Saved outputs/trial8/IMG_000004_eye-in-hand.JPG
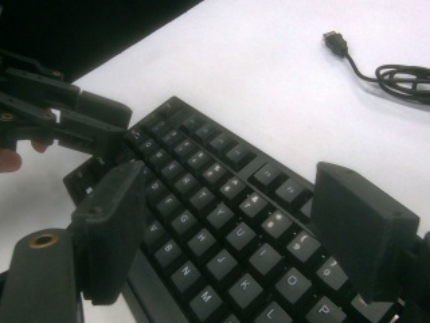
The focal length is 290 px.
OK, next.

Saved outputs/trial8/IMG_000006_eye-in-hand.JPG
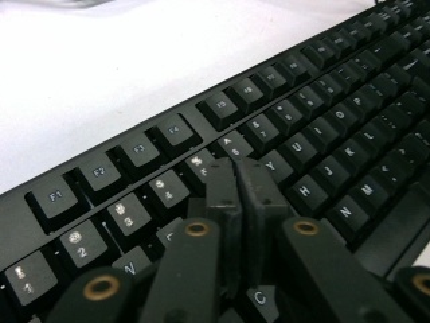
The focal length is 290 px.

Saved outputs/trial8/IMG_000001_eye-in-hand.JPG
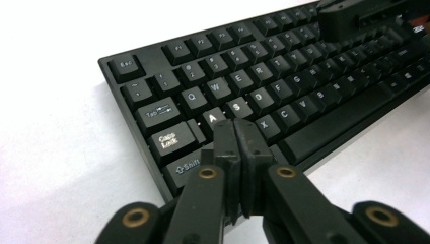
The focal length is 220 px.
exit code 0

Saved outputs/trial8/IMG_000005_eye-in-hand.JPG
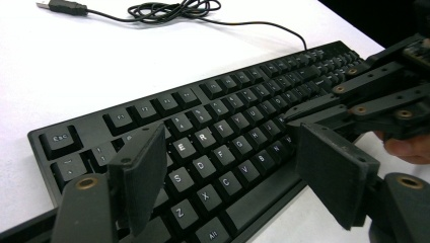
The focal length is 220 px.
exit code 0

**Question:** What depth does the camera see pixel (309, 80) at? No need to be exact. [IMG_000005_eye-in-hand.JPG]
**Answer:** 27 centimeters.

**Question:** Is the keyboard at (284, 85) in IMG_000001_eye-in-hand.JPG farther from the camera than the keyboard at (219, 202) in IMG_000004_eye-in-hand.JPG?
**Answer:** No.

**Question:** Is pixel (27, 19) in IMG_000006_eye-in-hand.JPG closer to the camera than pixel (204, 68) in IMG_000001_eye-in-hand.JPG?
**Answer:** No.

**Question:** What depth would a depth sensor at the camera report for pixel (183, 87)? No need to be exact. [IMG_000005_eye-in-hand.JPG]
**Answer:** 19 centimeters.

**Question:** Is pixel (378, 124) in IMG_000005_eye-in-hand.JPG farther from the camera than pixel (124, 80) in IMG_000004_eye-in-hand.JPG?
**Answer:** No.

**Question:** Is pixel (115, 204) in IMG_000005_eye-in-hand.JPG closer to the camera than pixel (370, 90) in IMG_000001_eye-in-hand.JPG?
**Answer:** Yes.

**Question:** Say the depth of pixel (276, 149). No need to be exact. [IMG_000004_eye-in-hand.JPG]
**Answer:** 23 centimeters.

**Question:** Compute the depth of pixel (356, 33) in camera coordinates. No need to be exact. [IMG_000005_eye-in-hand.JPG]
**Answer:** 49 centimeters.

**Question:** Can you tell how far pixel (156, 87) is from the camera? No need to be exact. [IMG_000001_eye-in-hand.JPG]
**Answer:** 14 centimeters.

